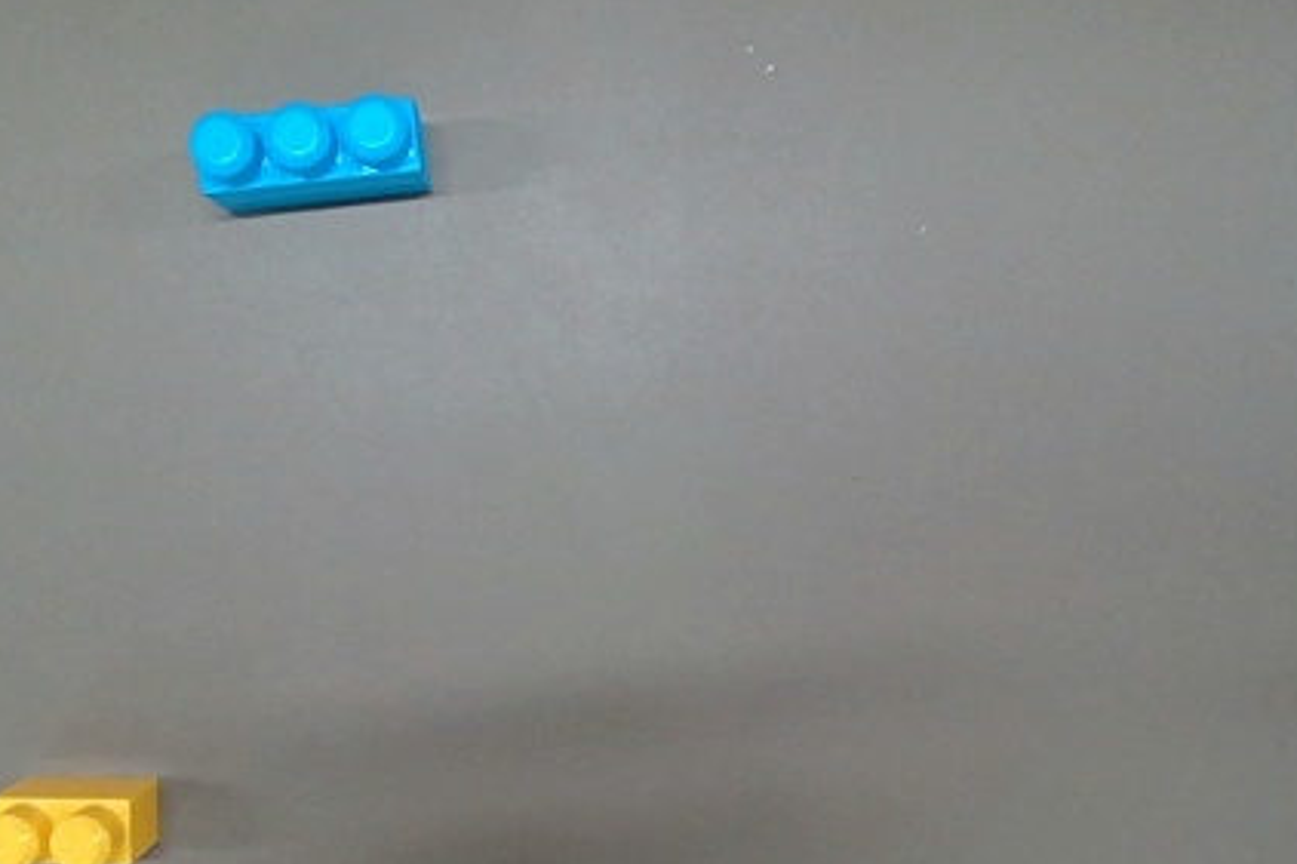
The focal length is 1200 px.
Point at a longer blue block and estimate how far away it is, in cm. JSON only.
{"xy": [296, 155], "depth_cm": 49.0}
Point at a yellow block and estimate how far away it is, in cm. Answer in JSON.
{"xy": [84, 825], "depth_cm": 50.9}
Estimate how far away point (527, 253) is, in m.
0.545
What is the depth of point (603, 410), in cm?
55.1
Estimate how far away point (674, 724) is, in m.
0.563
